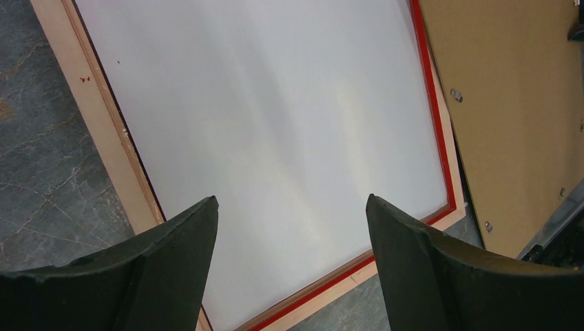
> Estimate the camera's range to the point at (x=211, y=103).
Depth: 24.6 centimeters.
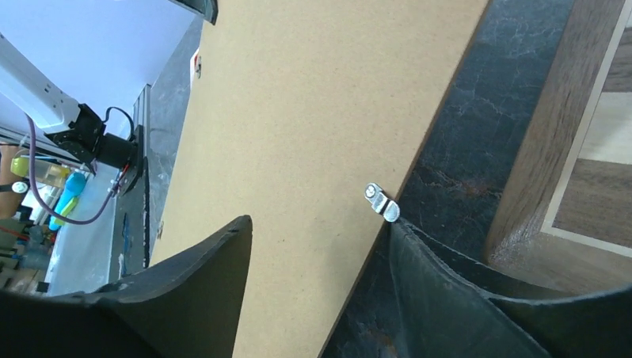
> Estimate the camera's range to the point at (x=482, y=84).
Depth: 20.7 centimeters.
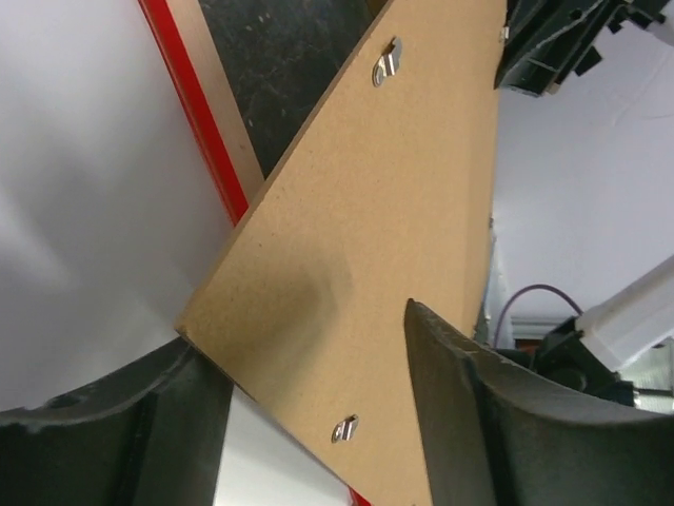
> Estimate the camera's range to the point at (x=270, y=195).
Depth: 11.1 centimeters.
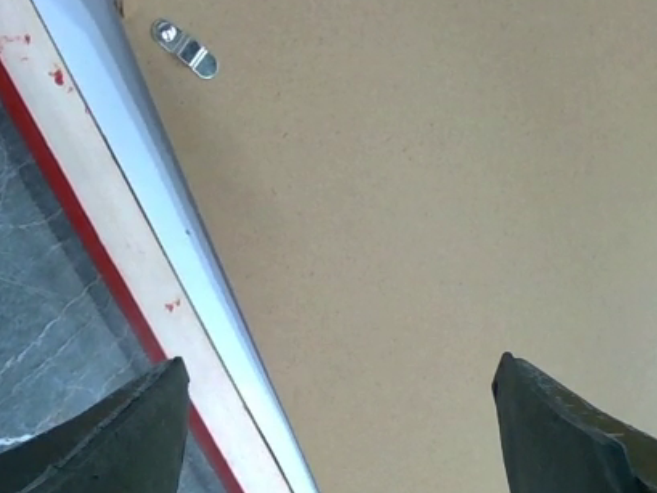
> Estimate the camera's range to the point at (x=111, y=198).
Depth: 22.1 centimeters.
